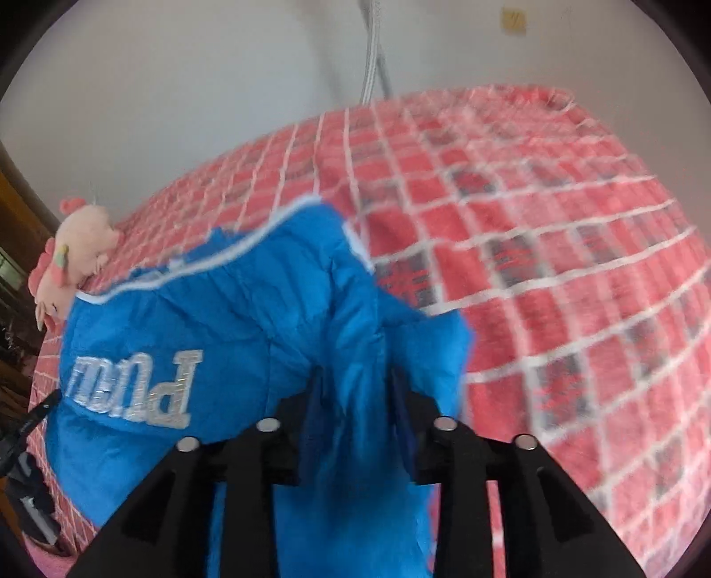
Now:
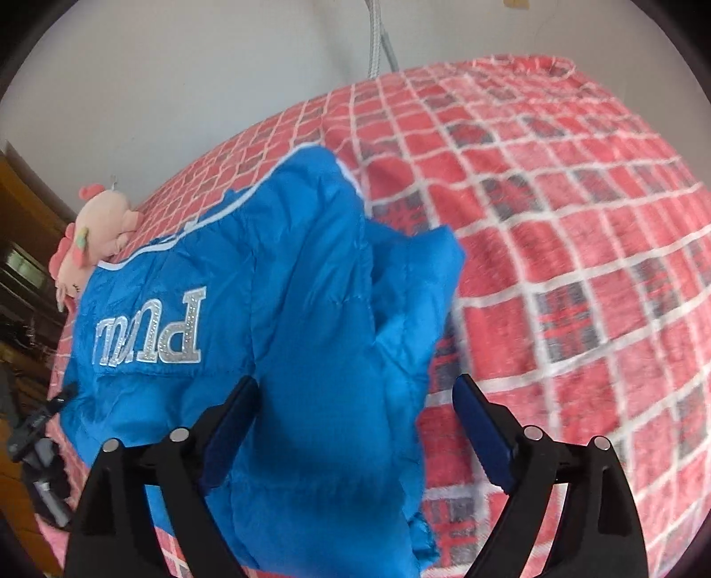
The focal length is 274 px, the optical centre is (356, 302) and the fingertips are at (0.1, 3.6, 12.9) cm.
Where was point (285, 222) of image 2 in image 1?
[297, 308]
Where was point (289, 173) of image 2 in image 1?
[294, 243]
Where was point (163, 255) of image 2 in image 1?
[149, 297]
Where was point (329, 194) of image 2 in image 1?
[342, 280]
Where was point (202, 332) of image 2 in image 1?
[197, 399]
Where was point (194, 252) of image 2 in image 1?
[186, 310]
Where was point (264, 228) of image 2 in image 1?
[273, 308]
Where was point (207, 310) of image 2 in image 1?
[204, 377]
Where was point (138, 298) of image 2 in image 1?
[124, 344]
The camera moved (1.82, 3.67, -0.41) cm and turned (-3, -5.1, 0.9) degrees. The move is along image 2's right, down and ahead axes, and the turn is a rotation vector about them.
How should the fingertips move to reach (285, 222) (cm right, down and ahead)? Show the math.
In image 1: (297, 308)
Lens distortion: small
Without the rotation = (297, 308) rotated by (3, 5.1, -0.9) degrees = (322, 294)
Parallax in y = 294 − 222 = 72 px
Pixels from centre = 294 − 302 = -8 px
Depth = (focal length × move down − pixels from centre × move ahead) ÷ parallax = (274 × 3.67 − (-8) × (-0.41)) ÷ 72 = (1005.58 − 3.28) ÷ 72 = 1002.3 ÷ 72 = 13.9 cm
Right of the camera ≈ -3.8 cm
Down from the camera ≈ -4.3 cm
From the fingertips = (right, down, depth) − fingertips = (-3.8, -4.3, 13.9) − (0.1, 3.6, 12.9) = (-3.9, -7.9, 1.0) cm
Between the fingers? no
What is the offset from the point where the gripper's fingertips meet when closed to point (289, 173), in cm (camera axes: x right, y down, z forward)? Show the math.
In image 1: (294, 243)
Lens distortion: too large to triangulate
Estimated depth ≈ 15.9 cm
Right of the camera ≈ -4.3 cm
Down from the camera ≈ -8.4 cm
From the fingertips = (right, down, depth) − fingertips = (-4.3, -8.4, 15.9) − (0.1, 3.6, 12.9) = (-4.4, -12.0, 3.0) cm
Between the fingers? no
